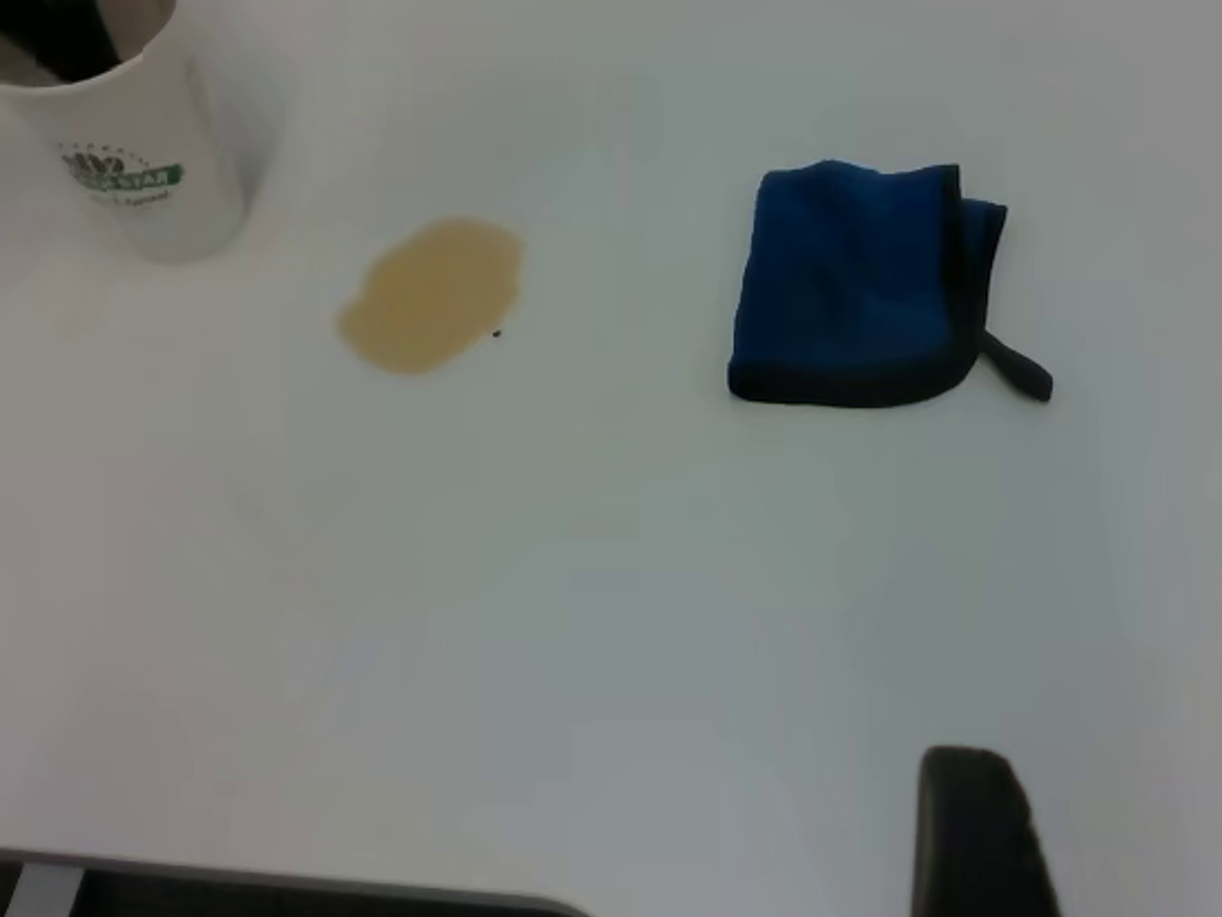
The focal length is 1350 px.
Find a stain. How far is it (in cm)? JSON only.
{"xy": [433, 293], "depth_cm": 62.2}
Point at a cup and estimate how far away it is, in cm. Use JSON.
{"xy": [132, 148], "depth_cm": 57.8}
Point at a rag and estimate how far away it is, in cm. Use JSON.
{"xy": [859, 280], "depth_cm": 59.1}
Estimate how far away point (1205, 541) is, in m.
0.53
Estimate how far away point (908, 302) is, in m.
0.58
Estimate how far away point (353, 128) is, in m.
0.68
